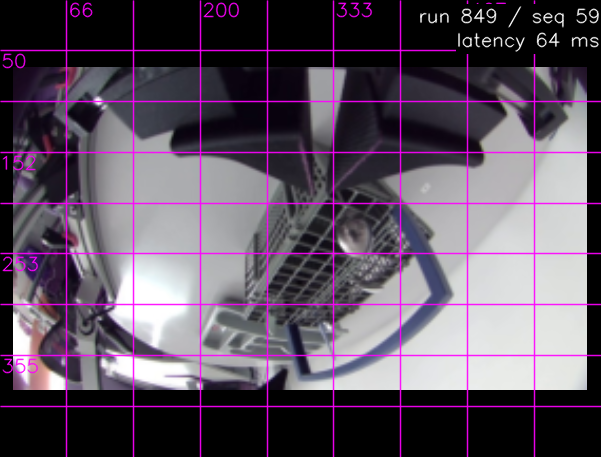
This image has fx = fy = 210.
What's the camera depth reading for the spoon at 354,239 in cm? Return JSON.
{"value_cm": 15.4}
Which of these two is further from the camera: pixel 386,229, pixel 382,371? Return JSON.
{"value": "pixel 382,371"}
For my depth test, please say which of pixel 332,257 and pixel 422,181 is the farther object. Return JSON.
{"value": "pixel 422,181"}
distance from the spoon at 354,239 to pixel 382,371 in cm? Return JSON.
{"value_cm": 76.7}
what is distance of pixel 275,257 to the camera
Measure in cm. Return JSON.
{"value_cm": 19.5}
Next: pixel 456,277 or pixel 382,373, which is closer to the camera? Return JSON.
{"value": "pixel 456,277"}
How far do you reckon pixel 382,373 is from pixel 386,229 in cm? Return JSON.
{"value_cm": 74.8}
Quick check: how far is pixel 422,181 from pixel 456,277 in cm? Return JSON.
{"value_cm": 42.8}
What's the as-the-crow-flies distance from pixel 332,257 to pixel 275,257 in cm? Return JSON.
{"value_cm": 5.5}
